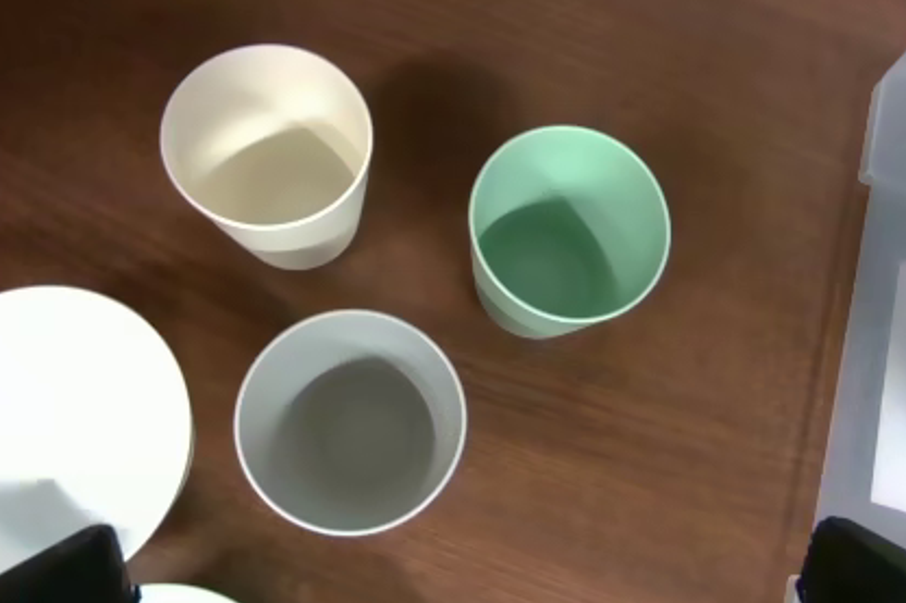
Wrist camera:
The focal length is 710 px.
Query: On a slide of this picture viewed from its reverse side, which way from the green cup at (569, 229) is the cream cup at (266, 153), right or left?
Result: right
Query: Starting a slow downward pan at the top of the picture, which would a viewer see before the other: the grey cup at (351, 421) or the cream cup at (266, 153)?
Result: the cream cup
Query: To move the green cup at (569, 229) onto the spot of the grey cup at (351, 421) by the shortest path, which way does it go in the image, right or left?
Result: left
